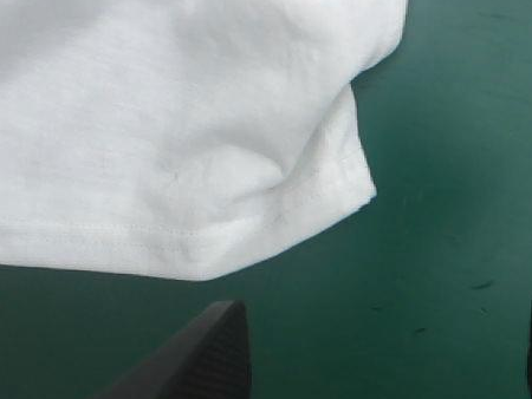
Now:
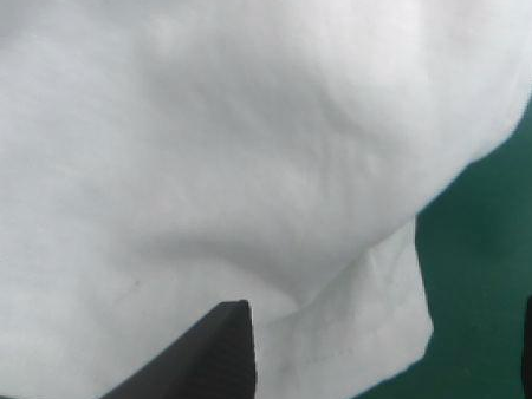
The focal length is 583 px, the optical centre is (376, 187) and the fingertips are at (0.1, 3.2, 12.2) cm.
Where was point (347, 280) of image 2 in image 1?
[312, 149]
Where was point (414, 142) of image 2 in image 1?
[337, 37]
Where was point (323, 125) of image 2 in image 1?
[285, 36]
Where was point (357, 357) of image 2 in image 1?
[323, 199]
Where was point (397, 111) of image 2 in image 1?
[325, 19]
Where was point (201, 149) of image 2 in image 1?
[214, 74]
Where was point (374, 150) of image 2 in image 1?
[315, 46]
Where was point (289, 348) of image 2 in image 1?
[279, 206]
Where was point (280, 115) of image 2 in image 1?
[260, 36]
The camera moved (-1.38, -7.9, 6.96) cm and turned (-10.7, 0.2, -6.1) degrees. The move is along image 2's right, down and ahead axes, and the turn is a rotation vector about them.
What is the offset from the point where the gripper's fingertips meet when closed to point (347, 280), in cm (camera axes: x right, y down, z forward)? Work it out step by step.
Match in image 1: (312, 149)
Lens distortion: small
Without the rotation = (312, 149) rotated by (10.7, -0.2, 6.1) degrees = (318, 30)
Parallax in y = 30 - 280 = -250 px
Pixels from centre = 30 - 187 = -157 px
Depth = (focal length × move down - pixels from centre × move ahead) / parallax = (583 × (-7.9) - (-157) × 6.96) / (-250) = (-4605.7 - (-1092.72)) / (-250) = -3512.98 / (-250) = 14.1 cm
Right of the camera = (x - centre x) × depth / focal length = (347 - 376) × 14.1 / 583 = -0.7 cm
Down from the camera = (y - centre y) × depth / focal length = (280 - 187) × 14.1 / 583 = 2.2 cm
From the fingertips = (right, down, depth) - fingertips = (-0.7, 2.2, 14.1) - (0.1, 3.2, 12.2) = (-0.8, -1.0, 1.9) cm
Between the fingers? no
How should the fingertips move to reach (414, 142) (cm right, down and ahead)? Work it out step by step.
Match in image 1: (337, 37)
Lens distortion: small
Without the rotation = (337, 37) rotated by (10.7, -0.2, 6.1) degrees = (356, -90)
Parallax in y = -90 - 142 = -232 px
Pixels from centre = -90 - 187 = -277 px
Depth = (focal length × move down - pixels from centre × move ahead) / parallax = (583 × (-7.9) - (-277) × 6.96) / (-232) = (-4605.7 - (-1927.92)) / (-232) = -2677.78 / (-232) = 11.5 cm
Right of the camera = (x - centre x) × depth / focal length = (414 - 376) × 11.5 / 583 = 0.7 cm
Down from the camera = (y - centre y) × depth / focal length = (142 - 187) × 11.5 / 583 = -0.9 cm
From the fingertips = (right, down, depth) - fingertips = (0.7, -0.9, 11.5) - (0.1, 3.2, 12.2) = (0.6, -4.1, -0.7) cm
Between the fingers? no
